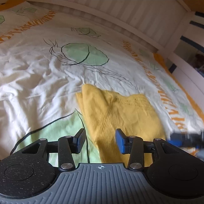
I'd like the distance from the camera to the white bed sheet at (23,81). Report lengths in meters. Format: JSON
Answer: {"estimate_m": 0.218}
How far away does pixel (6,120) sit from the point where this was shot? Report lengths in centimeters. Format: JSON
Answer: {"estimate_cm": 14.7}
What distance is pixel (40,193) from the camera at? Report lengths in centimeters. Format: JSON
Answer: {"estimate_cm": 3.6}
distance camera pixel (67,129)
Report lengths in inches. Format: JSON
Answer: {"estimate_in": 8.1}
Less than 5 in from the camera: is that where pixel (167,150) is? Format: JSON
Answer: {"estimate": true}
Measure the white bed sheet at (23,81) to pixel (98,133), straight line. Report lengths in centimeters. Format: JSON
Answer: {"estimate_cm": 19.8}
